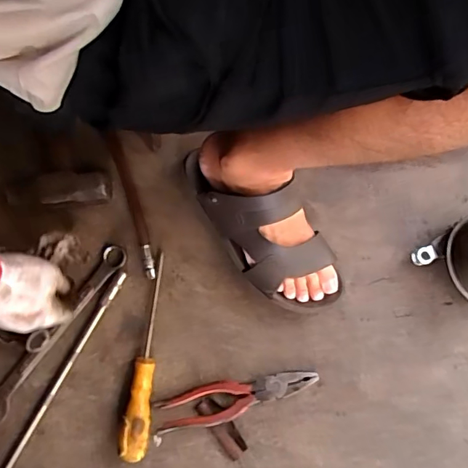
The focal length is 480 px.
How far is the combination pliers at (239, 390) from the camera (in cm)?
57.1
